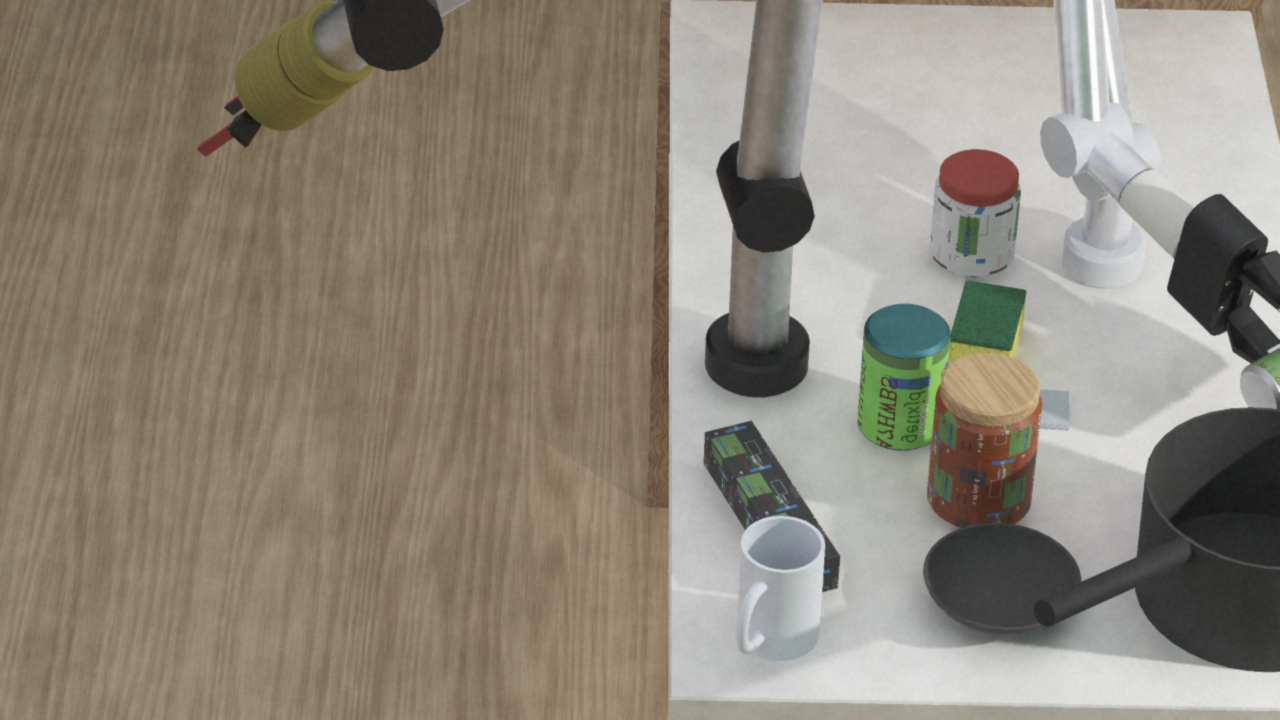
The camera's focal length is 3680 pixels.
| the jar at [984, 440] distance from lens | 303 centimetres. |
| viewer distance to the mug at [780, 588] | 293 centimetres. |
| depth at the can at [901, 375] | 312 centimetres. |
| farther item, the surface at [1227, 493] vs the surface at [911, 1] | The surface at [911, 1]. |
| dist the can at [901, 375] to the jar at [984, 440] | 12 centimetres. |
| the bowl at [997, 576] z-depth | 305 centimetres. |
| estimated 3D distance, the mug at [780, 588] to the bowl at [997, 576] | 22 centimetres. |
